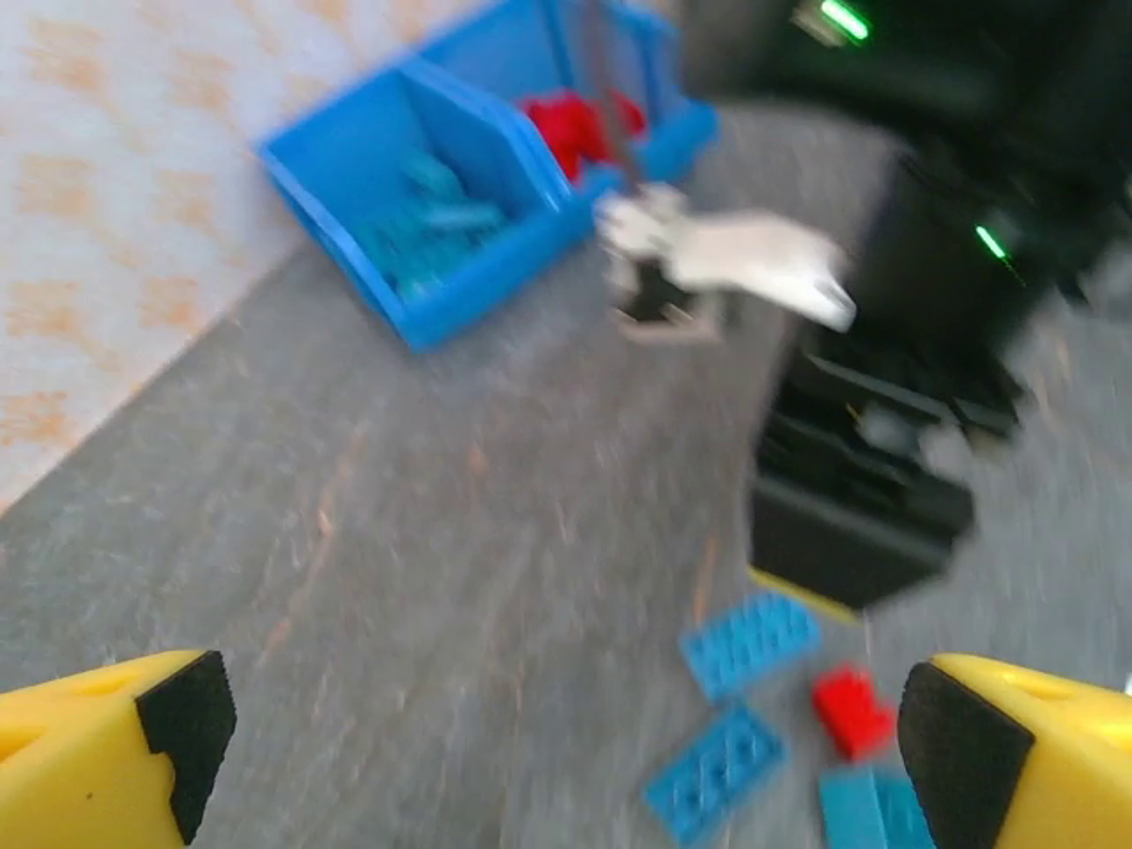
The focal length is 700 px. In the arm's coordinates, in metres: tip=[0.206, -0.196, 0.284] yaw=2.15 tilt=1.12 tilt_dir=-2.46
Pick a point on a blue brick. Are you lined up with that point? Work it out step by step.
Blue brick: pixel (694, 795)
Spot straight below the gripper: below the picture
Offset right in the picture: about 0.000 m
Offset up in the picture: about 0.027 m
Picture right, in the arm's axes = (cos(yaw), sin(yaw)) = (cos(2.15), sin(2.15)) = (-0.547, 0.837)
Picture up, in the arm's axes = (-sin(yaw), cos(yaw)) = (-0.837, -0.547)
Move = offset right * picture right + offset up * picture up = 0.000 * (-0.547, 0.837) + 0.027 * (-0.837, -0.547) = (-0.023, -0.015) m
New position = tip + move = (0.206, -0.196) + (-0.023, -0.015) = (0.183, -0.211) m
Length of the move = sqrt((-0.023)^2 + (-0.015)^2) = 0.027 m
Lined up (within 0.02 m)? 0.027 >= 0.02, so no
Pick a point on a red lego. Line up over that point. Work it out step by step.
Red lego: pixel (858, 720)
Spot straight below the gripper: below the picture
Offset right in the picture: about 0.074 m
Offset up in the picture: about 0.051 m
Picture right, in the arm's axes = (cos(yaw), sin(yaw)) = (cos(2.15), sin(2.15)) = (-0.547, 0.837)
Picture up, in the arm's axes = (-sin(yaw), cos(yaw)) = (-0.837, -0.547)
Move = offset right * picture right + offset up * picture up = 0.074 * (-0.547, 0.837) + 0.051 * (-0.837, -0.547) = (-0.083, 0.034) m
New position = tip + move = (0.206, -0.196) + (-0.083, 0.034) = (0.123, -0.162) m
Length of the move = sqrt((-0.083)^2 + 0.034^2) = 0.090 m
Lined up to begin with (within 0.02 m)? 0.090 >= 0.02, so no
